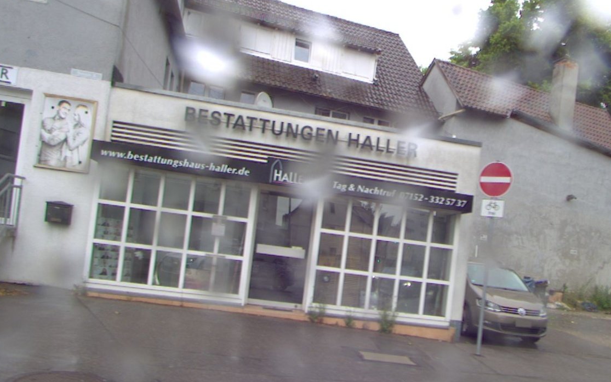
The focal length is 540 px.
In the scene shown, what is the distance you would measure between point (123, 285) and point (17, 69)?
161 inches

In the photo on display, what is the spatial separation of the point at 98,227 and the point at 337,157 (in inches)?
177

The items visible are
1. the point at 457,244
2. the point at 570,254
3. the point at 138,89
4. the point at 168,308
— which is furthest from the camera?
the point at 570,254

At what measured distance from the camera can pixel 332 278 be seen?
1058 cm

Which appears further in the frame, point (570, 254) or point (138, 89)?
point (570, 254)

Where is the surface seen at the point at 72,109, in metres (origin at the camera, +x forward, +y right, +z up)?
(10.18, -4.09, 1.36)

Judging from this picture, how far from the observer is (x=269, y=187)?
34.1ft

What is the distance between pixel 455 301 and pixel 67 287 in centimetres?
719

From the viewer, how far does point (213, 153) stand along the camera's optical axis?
10447 mm

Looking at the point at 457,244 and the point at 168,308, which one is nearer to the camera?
the point at 168,308

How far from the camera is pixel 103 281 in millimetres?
9598

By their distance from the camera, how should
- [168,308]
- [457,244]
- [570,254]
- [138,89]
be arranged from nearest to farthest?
[168,308] < [457,244] < [138,89] < [570,254]

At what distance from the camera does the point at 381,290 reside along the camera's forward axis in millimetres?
10645

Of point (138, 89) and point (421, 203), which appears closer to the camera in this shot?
point (421, 203)

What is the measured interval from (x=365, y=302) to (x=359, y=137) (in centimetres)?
304

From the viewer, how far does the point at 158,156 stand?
967 cm

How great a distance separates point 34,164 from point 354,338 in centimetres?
637

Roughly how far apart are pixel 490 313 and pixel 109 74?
8.53 m

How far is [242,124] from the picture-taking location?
34.1 feet

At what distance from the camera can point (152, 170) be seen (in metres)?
9.83

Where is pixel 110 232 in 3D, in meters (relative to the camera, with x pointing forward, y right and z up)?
(10.00, -3.45, -0.73)

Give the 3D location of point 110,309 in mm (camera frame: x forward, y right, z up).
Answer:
(8912, -3109, -1845)

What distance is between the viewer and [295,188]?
985 cm
